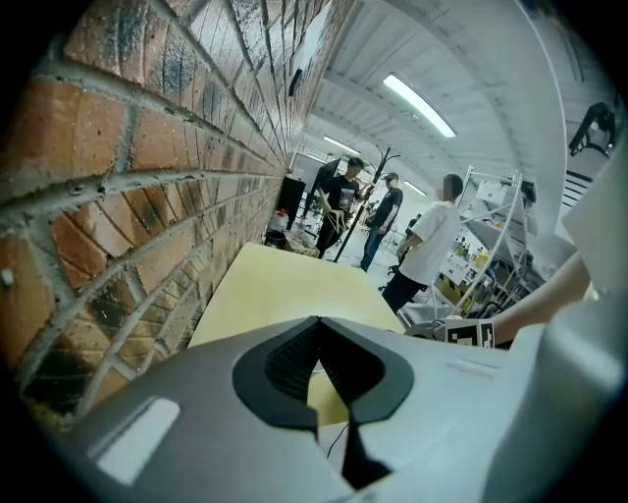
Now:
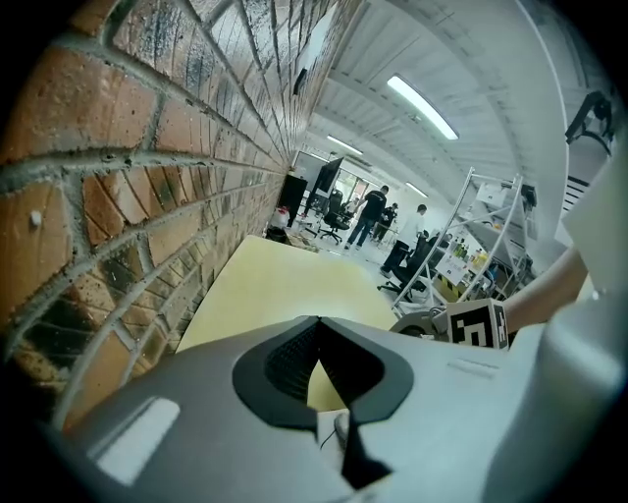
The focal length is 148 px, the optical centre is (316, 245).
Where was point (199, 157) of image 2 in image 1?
[187, 171]
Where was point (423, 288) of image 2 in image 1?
[424, 287]
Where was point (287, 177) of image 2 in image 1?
[285, 179]
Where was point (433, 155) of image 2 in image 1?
[430, 153]
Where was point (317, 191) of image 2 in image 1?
[315, 192]
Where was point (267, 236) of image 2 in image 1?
[266, 240]
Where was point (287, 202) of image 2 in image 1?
[285, 205]
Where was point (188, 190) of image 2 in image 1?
[177, 208]
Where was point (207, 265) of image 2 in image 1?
[204, 280]
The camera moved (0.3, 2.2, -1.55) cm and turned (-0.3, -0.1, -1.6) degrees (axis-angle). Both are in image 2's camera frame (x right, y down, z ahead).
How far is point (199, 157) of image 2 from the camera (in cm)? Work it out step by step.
In image 1: (187, 171)
Lens distortion: too large to triangulate
Depth by eye ≈ 14.4 cm
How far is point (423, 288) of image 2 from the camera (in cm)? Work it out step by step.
In image 1: (424, 287)
Lens distortion: too large to triangulate
Depth by eye ≈ 174.2 cm
